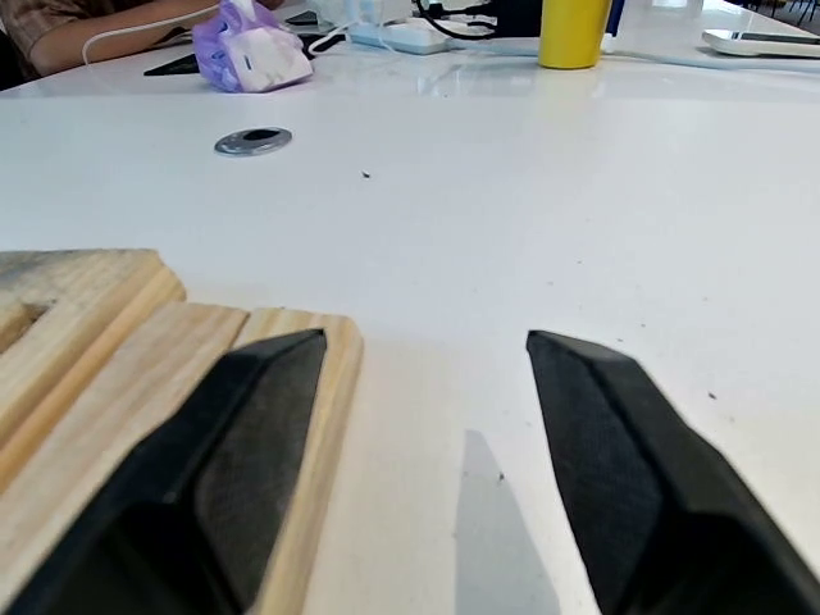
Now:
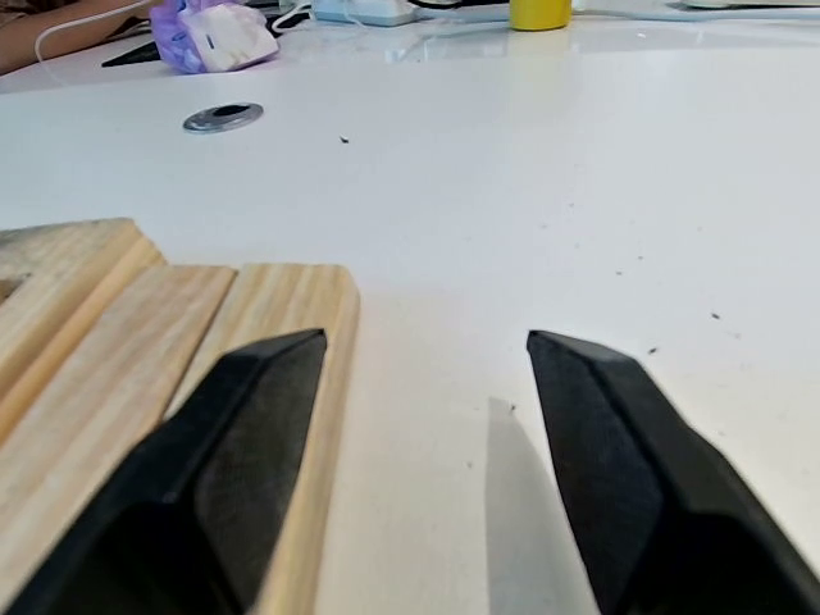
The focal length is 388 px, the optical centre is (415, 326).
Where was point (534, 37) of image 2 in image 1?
[562, 76]
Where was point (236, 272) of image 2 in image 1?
[248, 315]
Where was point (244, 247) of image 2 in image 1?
[259, 280]
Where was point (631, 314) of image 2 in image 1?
hidden
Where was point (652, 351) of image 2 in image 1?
hidden
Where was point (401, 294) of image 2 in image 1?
[404, 343]
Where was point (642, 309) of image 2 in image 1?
hidden
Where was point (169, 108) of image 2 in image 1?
[204, 126]
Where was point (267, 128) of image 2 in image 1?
[294, 156]
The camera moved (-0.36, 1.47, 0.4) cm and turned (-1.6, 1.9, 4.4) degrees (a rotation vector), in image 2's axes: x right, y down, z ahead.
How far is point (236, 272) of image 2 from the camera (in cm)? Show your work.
In image 1: (248, 315)
Lens distortion: small
Without the rotation = (248, 315) rotated by (1.6, -1.9, -4.4) degrees = (232, 317)
Disparity in y = 317 - 272 = 45 px
Pixels from centre = 317 - 326 = -9 px
Depth = (focal length × move down - pixels from centre × move ahead) / disparity = (388 × 1.47 - (-9) × 0.4) / 45 = (570.36 - (-3.6)) / 45 = 573.96 / 45 = 12.8 cm
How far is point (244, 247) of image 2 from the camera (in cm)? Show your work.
In image 1: (259, 280)
Lens distortion: small
Without the rotation = (259, 280) rotated by (1.6, -1.9, -4.4) degrees = (240, 281)
Disparity in y = 281 - 247 = 34 px
Pixels from centre = 281 - 326 = -45 px
Depth = (focal length × move down - pixels from centre × move ahead) / disparity = (388 × 1.47 - (-45) × 0.4) / 34 = (570.36 - (-18)) / 34 = 588.36 / 34 = 17.3 cm
